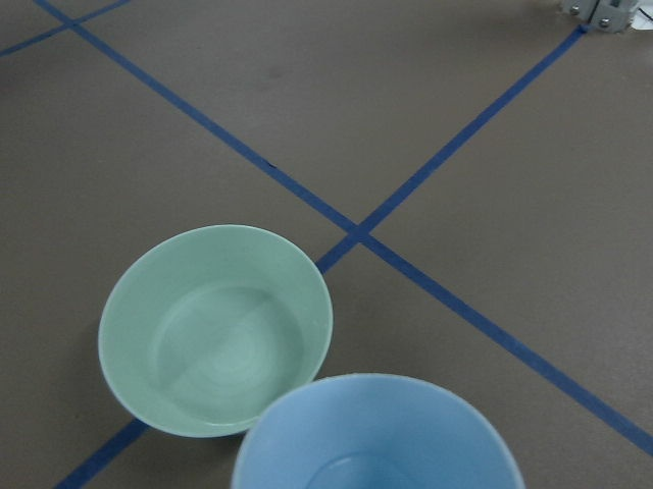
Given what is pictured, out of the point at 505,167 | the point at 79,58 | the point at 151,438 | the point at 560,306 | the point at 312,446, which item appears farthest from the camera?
the point at 79,58

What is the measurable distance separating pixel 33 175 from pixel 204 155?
13.3 centimetres

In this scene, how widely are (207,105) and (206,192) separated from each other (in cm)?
10.4

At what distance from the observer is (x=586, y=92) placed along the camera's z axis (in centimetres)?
43.3

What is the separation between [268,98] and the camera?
0.425 m

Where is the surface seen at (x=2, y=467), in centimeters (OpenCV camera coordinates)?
(-17.0, 11.8, 24.5)

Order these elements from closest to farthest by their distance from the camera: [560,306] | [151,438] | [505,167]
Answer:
[151,438] → [560,306] → [505,167]

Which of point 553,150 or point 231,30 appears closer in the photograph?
point 553,150

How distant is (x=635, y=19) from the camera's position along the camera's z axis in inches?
19.43

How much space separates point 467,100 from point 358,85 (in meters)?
0.100

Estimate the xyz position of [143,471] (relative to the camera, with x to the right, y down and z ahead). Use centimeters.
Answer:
(-9.5, 11.9, 24.3)

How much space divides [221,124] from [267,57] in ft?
0.344

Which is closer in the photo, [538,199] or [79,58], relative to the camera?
[538,199]

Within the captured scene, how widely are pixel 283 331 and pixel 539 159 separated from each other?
0.252 metres

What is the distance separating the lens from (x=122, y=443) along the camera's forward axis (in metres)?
0.252

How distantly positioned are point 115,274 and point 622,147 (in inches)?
16.05

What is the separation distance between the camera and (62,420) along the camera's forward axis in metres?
0.259

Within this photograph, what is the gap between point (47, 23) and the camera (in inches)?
19.66

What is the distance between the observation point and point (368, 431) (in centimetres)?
19.9

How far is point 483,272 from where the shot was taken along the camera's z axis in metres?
0.317

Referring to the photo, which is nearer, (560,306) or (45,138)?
(560,306)

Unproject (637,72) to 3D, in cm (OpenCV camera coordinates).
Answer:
(29.9, -16.4, 45.0)

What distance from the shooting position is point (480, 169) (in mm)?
374
